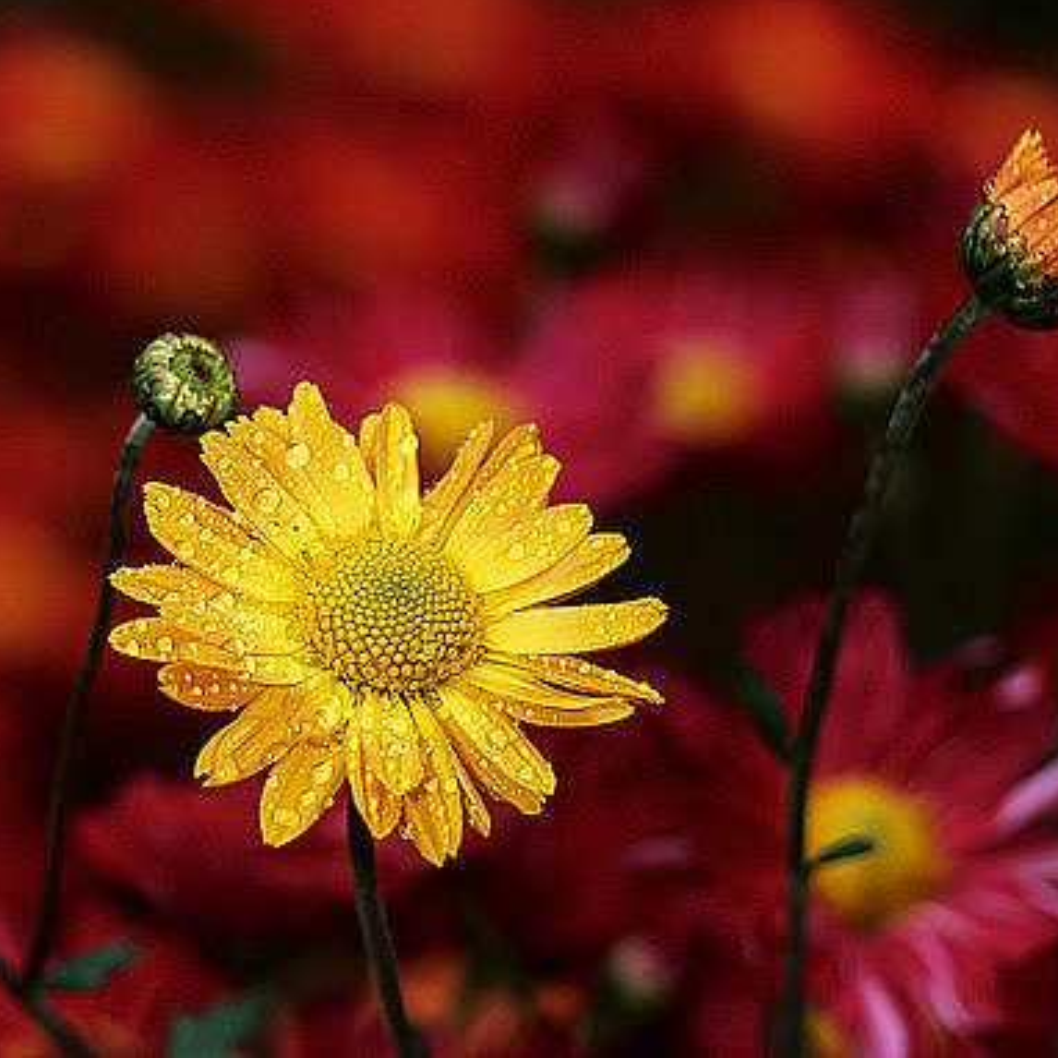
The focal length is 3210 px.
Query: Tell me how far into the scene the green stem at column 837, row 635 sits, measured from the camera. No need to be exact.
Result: 29 cm
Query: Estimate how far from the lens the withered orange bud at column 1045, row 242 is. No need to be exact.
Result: 28 cm
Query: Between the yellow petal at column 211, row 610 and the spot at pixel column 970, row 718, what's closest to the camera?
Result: the yellow petal at column 211, row 610
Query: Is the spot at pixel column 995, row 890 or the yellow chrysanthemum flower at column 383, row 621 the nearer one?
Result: the yellow chrysanthemum flower at column 383, row 621
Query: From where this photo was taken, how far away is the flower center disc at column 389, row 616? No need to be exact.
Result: 28 cm
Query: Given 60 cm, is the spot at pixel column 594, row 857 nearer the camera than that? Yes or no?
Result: yes
